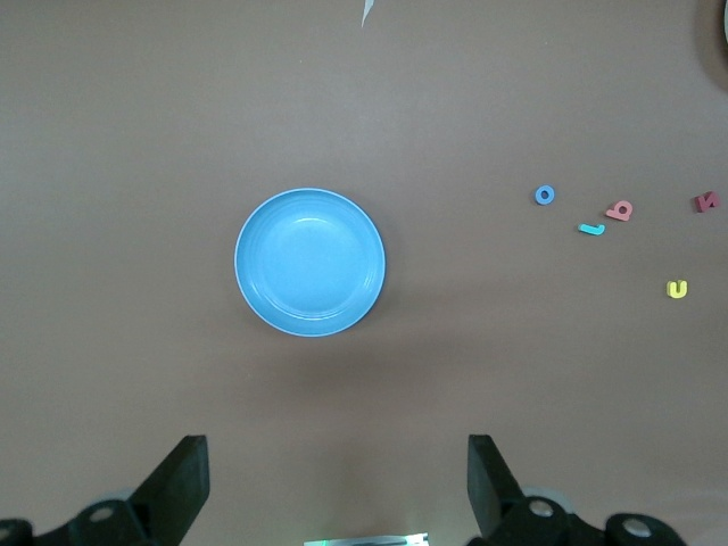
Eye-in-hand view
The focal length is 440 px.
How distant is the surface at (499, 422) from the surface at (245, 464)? 0.384 m.
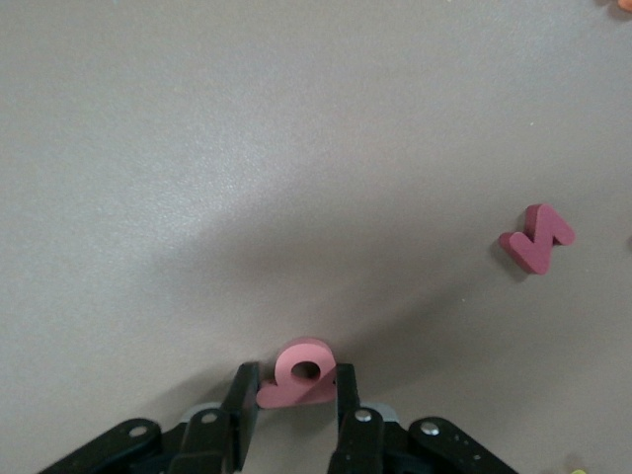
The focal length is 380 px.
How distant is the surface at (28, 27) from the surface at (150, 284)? 0.107 m.
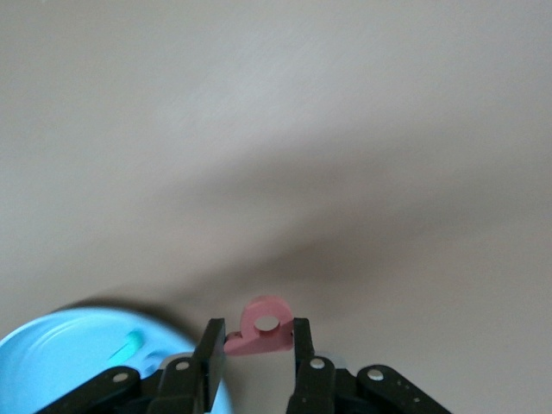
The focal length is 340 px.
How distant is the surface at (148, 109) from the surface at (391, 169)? 0.176 m.
